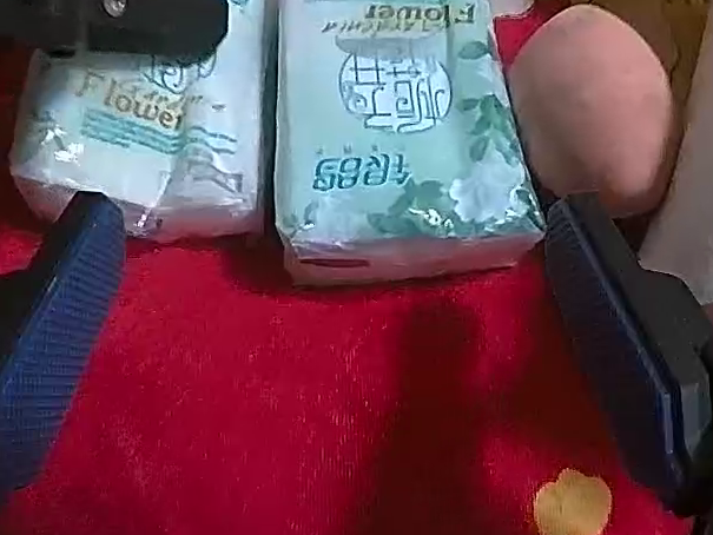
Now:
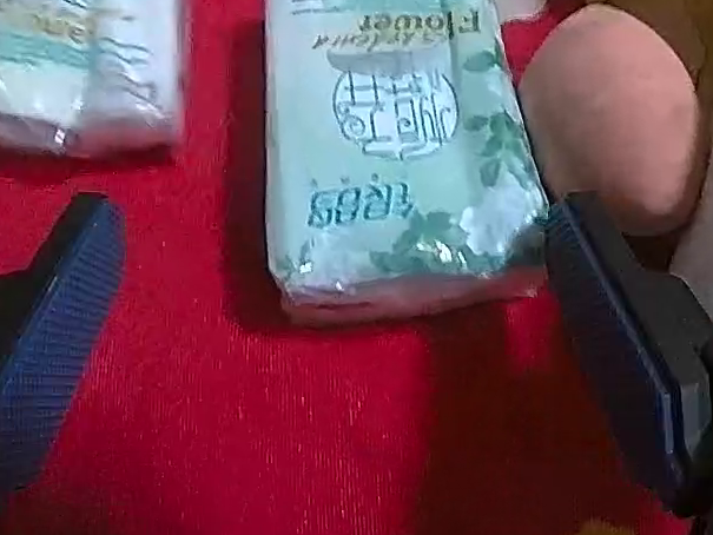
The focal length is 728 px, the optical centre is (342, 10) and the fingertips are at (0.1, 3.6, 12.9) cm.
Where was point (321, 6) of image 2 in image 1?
out of view
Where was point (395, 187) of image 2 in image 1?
[392, 157]
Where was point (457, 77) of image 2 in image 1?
[452, 63]
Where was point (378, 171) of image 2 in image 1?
[378, 143]
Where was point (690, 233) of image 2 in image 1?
[661, 212]
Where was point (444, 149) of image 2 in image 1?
[438, 126]
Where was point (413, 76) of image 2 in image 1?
[411, 60]
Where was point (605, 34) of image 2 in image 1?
[589, 34]
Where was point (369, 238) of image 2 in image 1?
[368, 201]
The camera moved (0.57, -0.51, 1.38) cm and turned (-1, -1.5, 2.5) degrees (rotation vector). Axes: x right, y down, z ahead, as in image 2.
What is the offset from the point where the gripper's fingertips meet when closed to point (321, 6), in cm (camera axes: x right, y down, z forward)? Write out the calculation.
Same point in image 1: out of view, so can't triangulate
Depth ≈ 15.3 cm
Right of the camera = (x − centre x) × depth / focal length = (321 − 342) × 15.3 / 728 = -0.4 cm
Down from the camera = (y − centre y) × depth / focal length = (6 − 10) × 15.3 / 728 = -0.1 cm
From the fingertips = (right, down, depth) − fingertips = (-0.4, -0.1, 15.3) − (0.1, 3.6, 12.9) = (-0.5, -3.7, 2.4) cm
Is that point where the fingertips would close? no
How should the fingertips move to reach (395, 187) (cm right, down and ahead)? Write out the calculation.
Same point in image 1: (392, 157)
Lens distortion: small
Corrected for the turn = (392, 157) rotated by (1, 1.5, -2.5) degrees = (417, 141)
Disparity in y = 141 − 187 = -46 px
Pixels from centre = 141 − 10 = 131 px
Depth = (focal length × move down − pixels from centre × move ahead) / disparity = (728 × (-0.51) − 131 × 1.38) / (-46) = (-371.28 − 180.78) / (-46) = -552.06 / (-46) = 12.0 cm
Right of the camera = (x − centre x) × depth / focal length = (395 − 342) × 12.0 / 728 = 0.9 cm
Down from the camera = (y − centre y) × depth / focal length = (187 − 10) × 12.0 / 728 = 2.9 cm
From the fingertips = (right, down, depth) − fingertips = (0.9, 2.9, 12.0) − (0.1, 3.6, 12.9) = (0.8, -0.7, -0.9) cm
Is that point where the fingertips would close? yes
